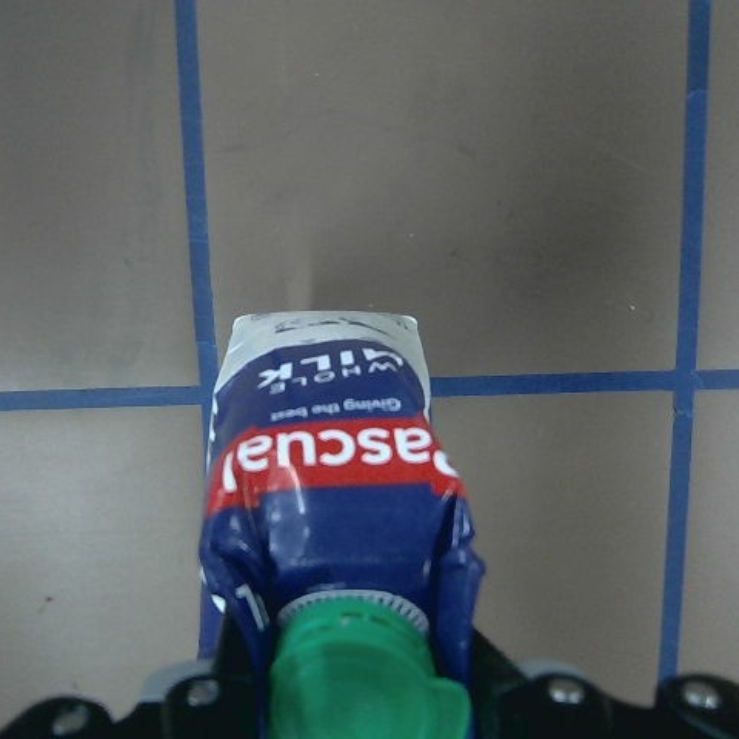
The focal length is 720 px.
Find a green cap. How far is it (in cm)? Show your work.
Location: (351, 668)
Endpoints: (271, 668), (433, 668)
Apparent size = 433 - 271 = 162 px
True size: about 2.9 cm
Depth = focal length * true size / apparent size = 720 * 2.9 / 162 = 12.9 cm
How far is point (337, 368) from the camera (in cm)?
18.0
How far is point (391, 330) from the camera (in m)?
0.213
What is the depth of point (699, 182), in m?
0.340
